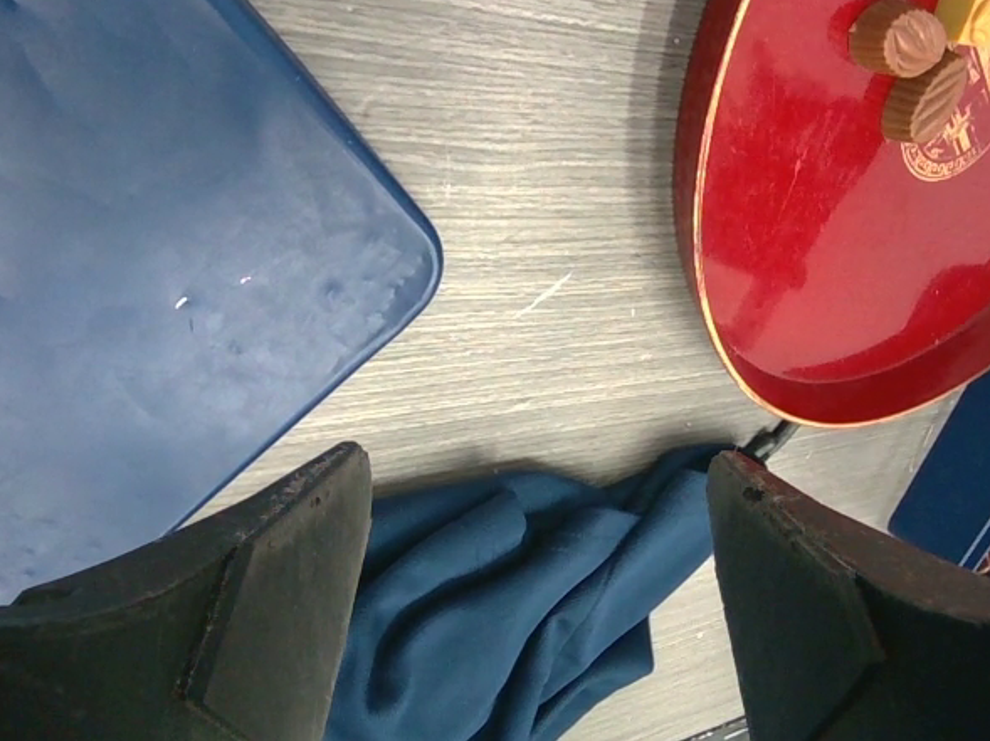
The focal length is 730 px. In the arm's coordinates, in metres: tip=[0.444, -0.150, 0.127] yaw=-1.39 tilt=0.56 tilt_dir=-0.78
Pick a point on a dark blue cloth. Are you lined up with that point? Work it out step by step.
Dark blue cloth: at (525, 565)
Going straight down, the gripper lands at: (395, 277)
Offset right in the image ≈ 0.034 m
Offset up in the image ≈ -0.125 m
Image right, in the arm's axes = (cos(yaw), sin(yaw)) = (cos(-1.39), sin(-1.39)) = (0.180, -0.984)
Image up, in the arm's axes = (-sin(yaw), cos(yaw)) = (0.984, 0.180)
Move = offset right * image right + offset up * image up = 0.034 * (0.180, -0.984) + (-0.125) * (0.984, 0.180) = (-0.117, -0.056) m
New position = tip + move = (0.444, -0.150) + (-0.117, -0.056) = (0.327, -0.206) m
Distance to move = sqrt((-0.117)^2 + (-0.056)^2) = 0.130 m
Lined up (within 0.02 m)? 0.130 >= 0.02, so no
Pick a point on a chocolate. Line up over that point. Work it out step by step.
Chocolate: at (896, 32)
Going straight down, the gripper lands at: (395, 277)
Offset right in the image ≈ 0.177 m
Offset up in the image ≈ 0.061 m
Image right, in the arm's axes = (cos(yaw), sin(yaw)) = (cos(-1.39), sin(-1.39)) = (0.180, -0.984)
Image up, in the arm's axes = (-sin(yaw), cos(yaw)) = (0.984, 0.180)
Move = offset right * image right + offset up * image up = 0.177 * (0.180, -0.984) + 0.061 * (0.984, 0.180) = (0.092, -0.163) m
New position = tip + move = (0.444, -0.150) + (0.092, -0.163) = (0.536, -0.313) m
Distance to move = sqrt(0.092^2 + (-0.163)^2) = 0.187 m
Lined up before moving (within 0.02 m)? 0.187 >= 0.02, so no
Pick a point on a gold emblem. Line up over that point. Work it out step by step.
Gold emblem: at (942, 158)
Going straight down, the gripper lands at: (395, 277)
Offset right in the image ≈ 0.243 m
Offset up in the image ≈ 0.006 m
Image right, in the arm's axes = (cos(yaw), sin(yaw)) = (cos(-1.39), sin(-1.39)) = (0.180, -0.984)
Image up, in the arm's axes = (-sin(yaw), cos(yaw)) = (0.984, 0.180)
Move = offset right * image right + offset up * image up = 0.243 * (0.180, -0.984) + 0.006 * (0.984, 0.180) = (0.050, -0.238) m
New position = tip + move = (0.444, -0.150) + (0.050, -0.238) = (0.494, -0.388) m
Distance to move = sqrt(0.050^2 + (-0.238)^2) = 0.243 m
Lined up before moving (within 0.02 m)? 0.243 >= 0.02, so no
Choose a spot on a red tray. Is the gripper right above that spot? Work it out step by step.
Red tray: at (886, 256)
Going straight down, the gripper lands at: (395, 277)
Offset right in the image ≈ 0.230 m
Offset up in the image ≈ -0.039 m (measured parallel to the ground, though from here the point appears above the landing spot)
Image right, in the arm's axes = (cos(yaw), sin(yaw)) = (cos(-1.39), sin(-1.39)) = (0.180, -0.984)
Image up, in the arm's axes = (-sin(yaw), cos(yaw)) = (0.984, 0.180)
Move = offset right * image right + offset up * image up = 0.230 * (0.180, -0.984) + (-0.039) * (0.984, 0.180) = (0.003, -0.233) m
New position = tip + move = (0.444, -0.150) + (0.003, -0.233) = (0.447, -0.383) m
Distance to move = sqrt(0.003^2 + (-0.233)^2) = 0.233 m
Lined up (within 0.02 m)? 0.233 >= 0.02, so no
